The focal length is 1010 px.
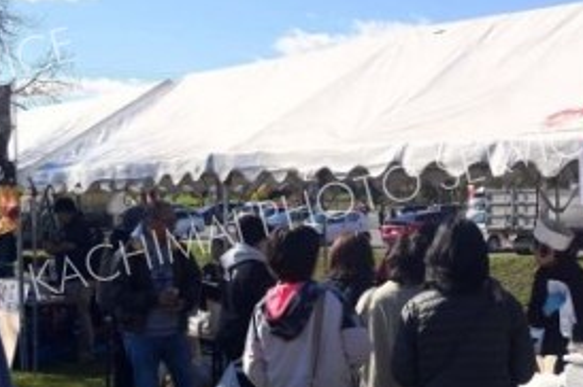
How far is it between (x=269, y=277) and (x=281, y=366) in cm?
175

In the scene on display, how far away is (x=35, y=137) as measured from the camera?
1009cm

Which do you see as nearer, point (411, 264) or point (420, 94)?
point (411, 264)

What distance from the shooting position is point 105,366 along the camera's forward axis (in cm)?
1050

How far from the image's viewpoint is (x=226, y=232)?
31.6ft

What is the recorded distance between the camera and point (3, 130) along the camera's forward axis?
9.41 meters

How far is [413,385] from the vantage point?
3931 mm

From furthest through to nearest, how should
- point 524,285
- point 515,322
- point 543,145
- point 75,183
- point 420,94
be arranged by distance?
point 524,285 > point 75,183 > point 420,94 > point 543,145 > point 515,322

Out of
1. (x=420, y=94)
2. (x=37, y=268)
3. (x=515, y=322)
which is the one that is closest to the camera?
(x=515, y=322)

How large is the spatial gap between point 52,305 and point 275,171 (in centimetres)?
490

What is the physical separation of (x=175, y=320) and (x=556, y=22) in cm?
332

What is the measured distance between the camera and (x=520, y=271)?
18.0 metres

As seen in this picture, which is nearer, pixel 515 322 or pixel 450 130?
pixel 515 322

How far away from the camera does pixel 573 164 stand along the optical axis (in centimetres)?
551

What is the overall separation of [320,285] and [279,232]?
1.16ft

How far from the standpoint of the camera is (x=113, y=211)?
16757mm

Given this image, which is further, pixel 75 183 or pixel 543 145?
pixel 75 183

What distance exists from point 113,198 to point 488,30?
34.8 feet

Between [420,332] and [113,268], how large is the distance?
11.2ft

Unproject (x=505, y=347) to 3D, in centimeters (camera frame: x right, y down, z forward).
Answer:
(83, 60, 384)

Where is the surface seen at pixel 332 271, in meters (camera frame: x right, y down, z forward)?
(0.21, 0.40, 5.17)

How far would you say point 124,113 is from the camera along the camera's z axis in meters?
9.59

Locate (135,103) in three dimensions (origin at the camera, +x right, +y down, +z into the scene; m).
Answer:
(-1.50, -0.87, 9.78)
